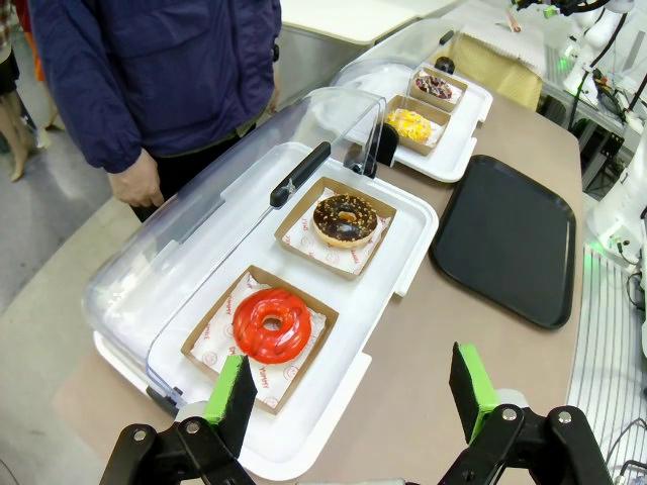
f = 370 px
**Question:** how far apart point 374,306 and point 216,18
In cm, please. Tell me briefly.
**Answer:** Close to 49.1 centimeters.

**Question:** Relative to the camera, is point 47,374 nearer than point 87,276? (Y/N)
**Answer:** Y.

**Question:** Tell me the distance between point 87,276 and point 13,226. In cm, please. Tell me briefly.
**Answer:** ~68.9 centimeters

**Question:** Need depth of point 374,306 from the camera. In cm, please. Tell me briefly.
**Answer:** 46.8 centimeters, roughly.

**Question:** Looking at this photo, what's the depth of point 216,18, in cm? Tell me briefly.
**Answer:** 47.5 centimeters or so.

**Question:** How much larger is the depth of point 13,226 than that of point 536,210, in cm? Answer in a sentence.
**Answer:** Point 13,226 is farther by 82.2 centimeters.

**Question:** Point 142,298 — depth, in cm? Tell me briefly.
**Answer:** About 43.9 centimeters.

